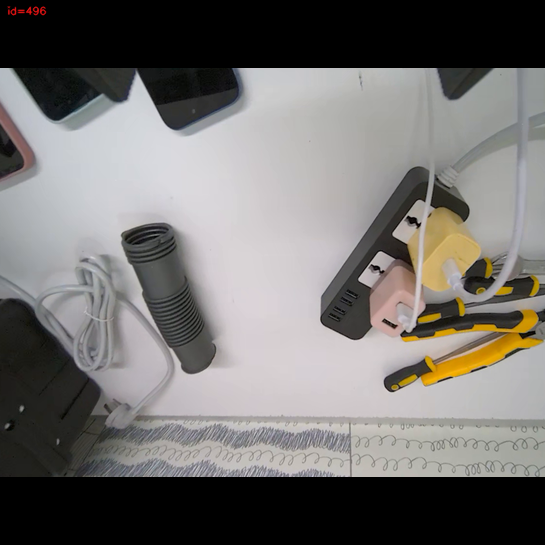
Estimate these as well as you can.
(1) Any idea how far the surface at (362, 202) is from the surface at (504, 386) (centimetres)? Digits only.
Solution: 27.8
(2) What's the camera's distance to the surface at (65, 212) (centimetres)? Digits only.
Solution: 34.2
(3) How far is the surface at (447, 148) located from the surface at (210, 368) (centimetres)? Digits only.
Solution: 35.9
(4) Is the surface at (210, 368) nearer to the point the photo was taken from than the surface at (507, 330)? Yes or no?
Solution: No
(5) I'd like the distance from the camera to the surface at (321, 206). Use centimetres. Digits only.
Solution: 29.3
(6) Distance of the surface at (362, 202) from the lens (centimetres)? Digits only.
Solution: 28.4
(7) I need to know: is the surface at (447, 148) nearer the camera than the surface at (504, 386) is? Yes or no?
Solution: Yes
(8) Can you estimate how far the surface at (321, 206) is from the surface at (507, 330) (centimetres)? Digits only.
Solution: 21.4
